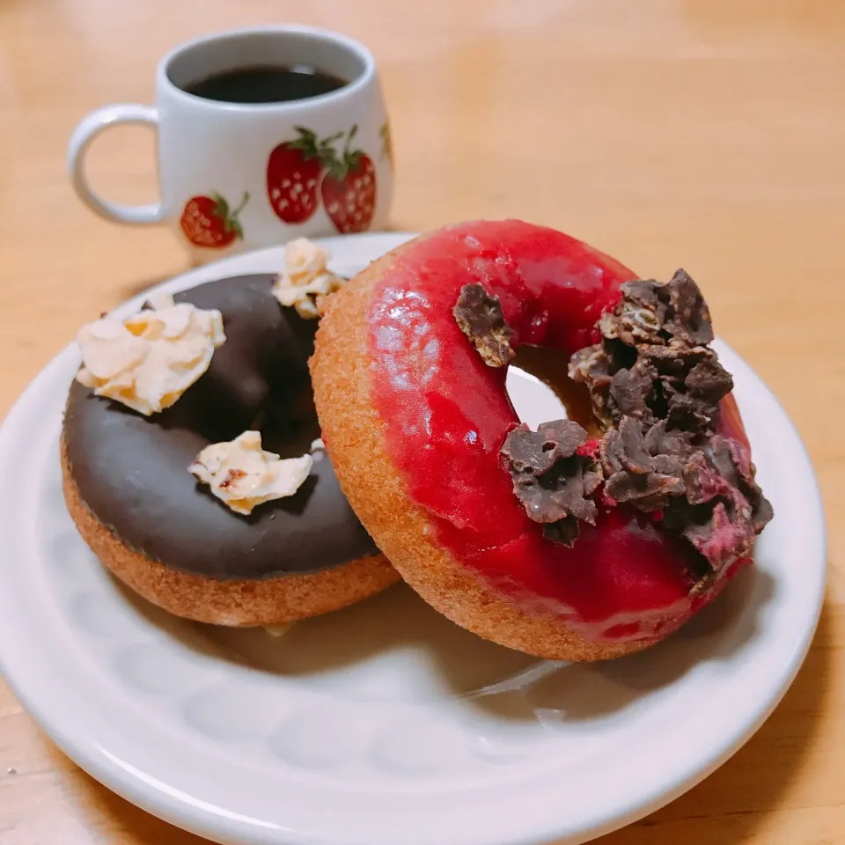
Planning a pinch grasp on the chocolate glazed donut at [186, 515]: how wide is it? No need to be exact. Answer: 7 centimetres.
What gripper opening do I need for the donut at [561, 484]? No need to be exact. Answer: 9 centimetres.
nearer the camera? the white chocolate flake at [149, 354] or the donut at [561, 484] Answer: The donut.
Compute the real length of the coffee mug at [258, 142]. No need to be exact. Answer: 9 centimetres.
